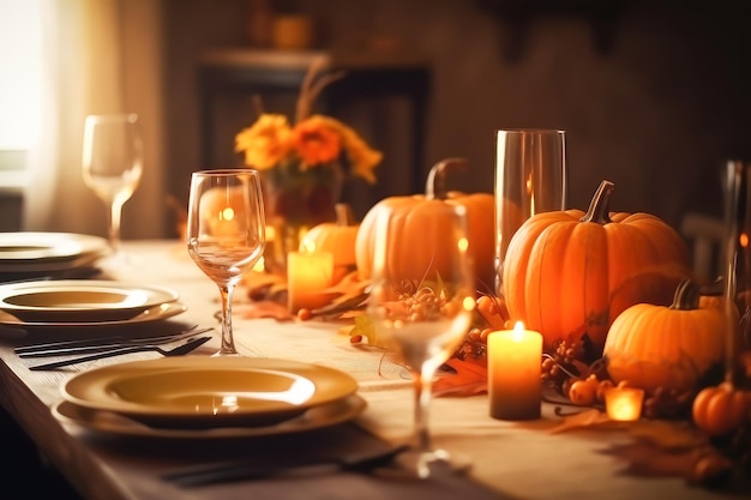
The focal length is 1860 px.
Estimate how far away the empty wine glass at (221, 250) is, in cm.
192.8
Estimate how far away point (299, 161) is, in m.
2.676
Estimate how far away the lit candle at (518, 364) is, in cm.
171.4
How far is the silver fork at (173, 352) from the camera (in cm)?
197.2
